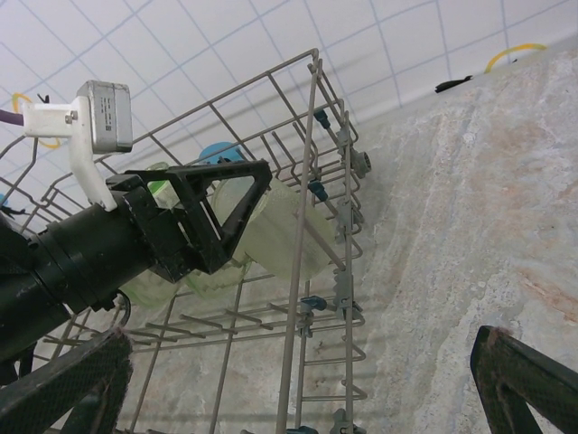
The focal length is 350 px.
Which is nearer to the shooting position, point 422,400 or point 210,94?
point 422,400

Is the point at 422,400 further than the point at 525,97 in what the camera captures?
No

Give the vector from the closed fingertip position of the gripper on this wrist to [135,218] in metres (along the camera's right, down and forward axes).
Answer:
(-0.095, -0.034, 0.113)

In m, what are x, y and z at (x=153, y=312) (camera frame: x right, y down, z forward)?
(-0.201, 0.138, 0.511)

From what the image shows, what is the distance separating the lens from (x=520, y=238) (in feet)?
1.027

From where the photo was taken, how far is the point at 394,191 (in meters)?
0.420

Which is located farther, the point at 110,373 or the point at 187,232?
the point at 187,232

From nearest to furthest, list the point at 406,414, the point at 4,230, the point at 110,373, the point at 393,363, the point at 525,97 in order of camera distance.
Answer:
the point at 110,373 < the point at 4,230 < the point at 406,414 < the point at 393,363 < the point at 525,97

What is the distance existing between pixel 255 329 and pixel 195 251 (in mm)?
201

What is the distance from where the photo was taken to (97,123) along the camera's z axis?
210 millimetres

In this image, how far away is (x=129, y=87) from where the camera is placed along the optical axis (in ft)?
1.782

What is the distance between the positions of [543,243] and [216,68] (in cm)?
45.8

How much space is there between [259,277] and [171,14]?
36.1cm

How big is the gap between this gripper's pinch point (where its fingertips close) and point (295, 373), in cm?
27.6

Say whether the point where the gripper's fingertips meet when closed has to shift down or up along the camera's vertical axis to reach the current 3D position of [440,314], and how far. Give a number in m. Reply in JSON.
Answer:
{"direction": "down", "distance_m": 0.050}

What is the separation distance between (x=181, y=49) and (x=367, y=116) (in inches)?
11.47

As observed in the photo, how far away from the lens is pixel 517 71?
0.435m

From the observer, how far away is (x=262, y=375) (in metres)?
0.361

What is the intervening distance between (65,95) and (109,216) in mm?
467

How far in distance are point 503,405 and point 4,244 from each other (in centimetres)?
22.4

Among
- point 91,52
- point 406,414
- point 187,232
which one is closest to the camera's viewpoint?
point 187,232

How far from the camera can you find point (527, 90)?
1.342 ft

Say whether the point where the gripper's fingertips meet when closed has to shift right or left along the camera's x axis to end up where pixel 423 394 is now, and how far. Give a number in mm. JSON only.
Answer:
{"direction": "right", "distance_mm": 102}

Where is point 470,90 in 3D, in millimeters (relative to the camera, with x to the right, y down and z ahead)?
(232, -165, 457)

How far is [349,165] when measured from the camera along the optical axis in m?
0.361

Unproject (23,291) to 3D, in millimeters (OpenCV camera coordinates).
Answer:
(-146, 40, 190)

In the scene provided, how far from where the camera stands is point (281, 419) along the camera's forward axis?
160mm
